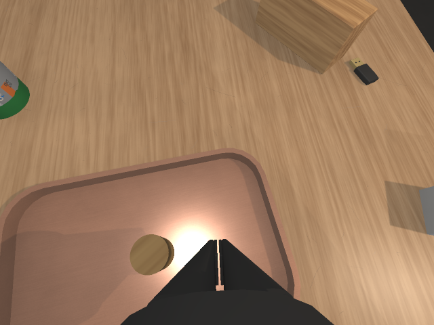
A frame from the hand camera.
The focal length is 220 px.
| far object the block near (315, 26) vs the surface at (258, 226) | The block near (315, 26). |
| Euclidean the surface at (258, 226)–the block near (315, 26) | 210 millimeters. |
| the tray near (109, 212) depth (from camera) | 185 millimeters. |
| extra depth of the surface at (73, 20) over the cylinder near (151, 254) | 122 millimeters. |
